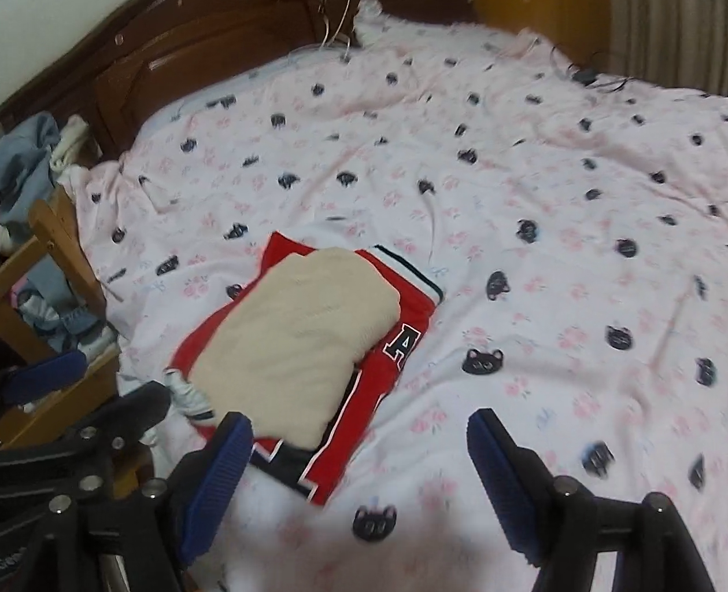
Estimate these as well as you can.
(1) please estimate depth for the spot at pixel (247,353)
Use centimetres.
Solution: Along the camera's viewing axis, the spot at pixel (247,353) is 22.9cm out.
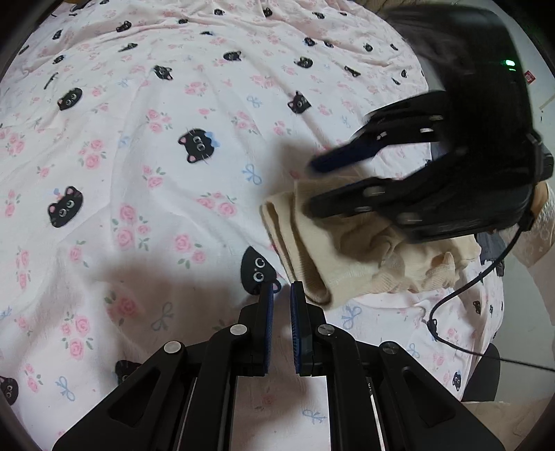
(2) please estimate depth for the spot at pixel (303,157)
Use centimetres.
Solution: Along the camera's viewing axis, the spot at pixel (303,157) is 18.9cm out.
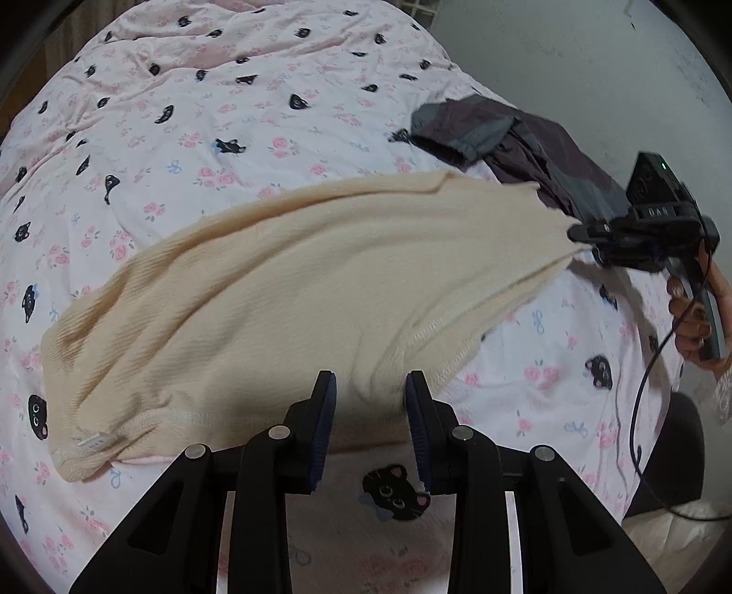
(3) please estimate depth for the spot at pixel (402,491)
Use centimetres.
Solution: Along the camera's viewing axis, the spot at pixel (402,491) is 11.1cm out.
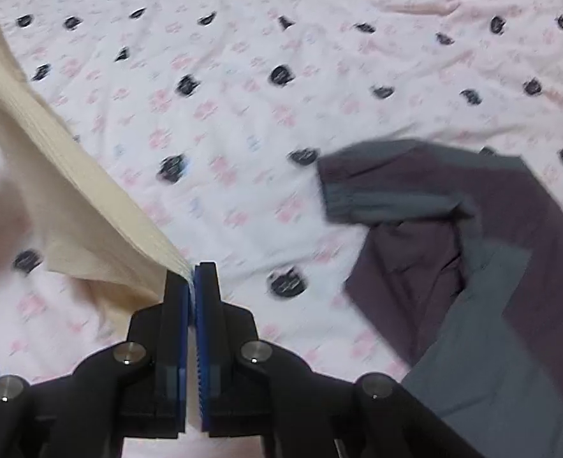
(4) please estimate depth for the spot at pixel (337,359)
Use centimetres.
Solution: Along the camera's viewing axis, the spot at pixel (337,359) is 31.5cm out.
